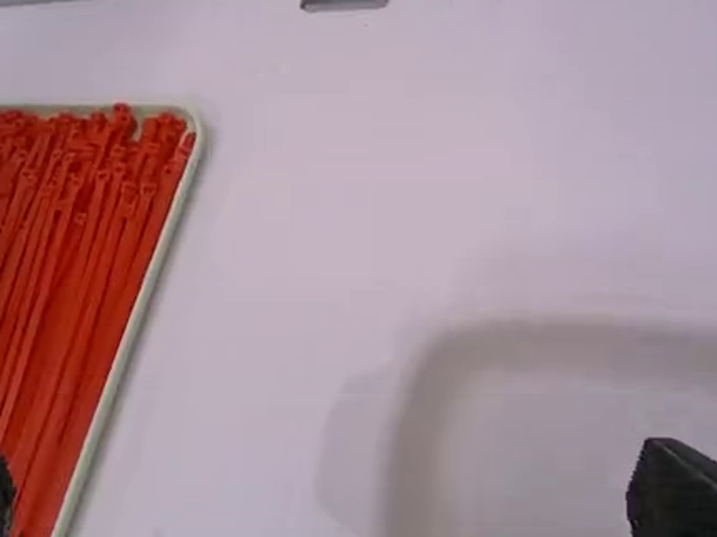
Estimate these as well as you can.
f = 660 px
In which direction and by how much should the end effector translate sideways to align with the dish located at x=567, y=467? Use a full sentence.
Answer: The lateral move that lines the hand up with the dish located at x=567, y=467 is 0.105 m right.
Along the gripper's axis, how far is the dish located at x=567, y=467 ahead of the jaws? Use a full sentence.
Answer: Counting only the direction the gripper points, the dish located at x=567, y=467 is ahead of the jaw tips by 0.138 m.
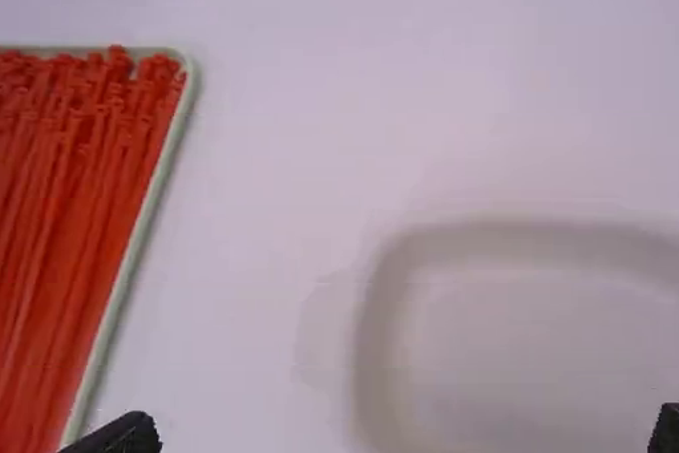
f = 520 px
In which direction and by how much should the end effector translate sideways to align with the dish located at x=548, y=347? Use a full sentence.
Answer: The lateral move that lines the hand up with the dish located at x=548, y=347 is 0.076 m right.
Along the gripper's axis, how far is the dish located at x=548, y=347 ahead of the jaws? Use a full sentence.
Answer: Counting only the direction the gripper points, the dish located at x=548, y=347 is ahead of the jaw tips by 0.156 m.
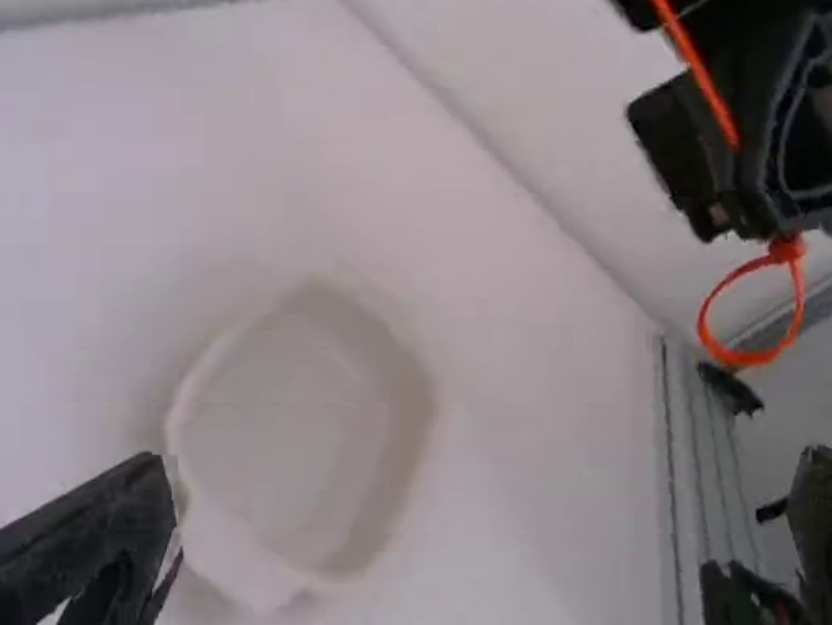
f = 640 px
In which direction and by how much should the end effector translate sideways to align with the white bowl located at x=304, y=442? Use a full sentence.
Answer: The lateral move that lines the hand up with the white bowl is 0.107 m left.
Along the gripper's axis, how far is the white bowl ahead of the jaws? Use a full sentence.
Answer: Counting only the direction the gripper points, the white bowl is ahead of the jaw tips by 0.226 m.
